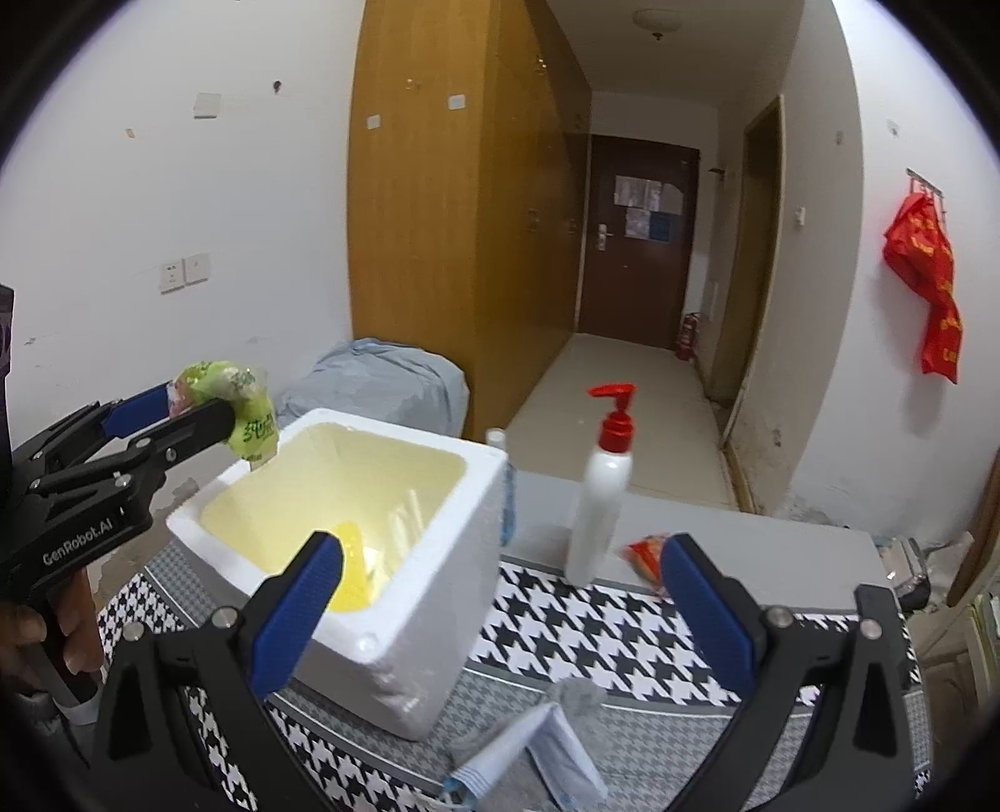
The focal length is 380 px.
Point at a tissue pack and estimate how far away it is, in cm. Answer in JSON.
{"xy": [235, 400], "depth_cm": 13.8}
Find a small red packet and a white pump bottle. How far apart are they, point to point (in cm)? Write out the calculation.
Small red packet: at (647, 553), depth ≈ 36.0 cm
White pump bottle: at (600, 494), depth ≈ 29.5 cm
Gap across the image ≈ 10.6 cm
Depth gap = 36.0 − 29.5 = 6.5 cm
Distance = √(gap across the image² + depth gap²) = √(10.6² + 6.5²) = 12.4 cm
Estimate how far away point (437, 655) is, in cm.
19.3
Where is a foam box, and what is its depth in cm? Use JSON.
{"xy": [400, 656], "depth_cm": 14.4}
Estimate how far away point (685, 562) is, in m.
0.088
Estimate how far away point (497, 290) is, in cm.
153.1
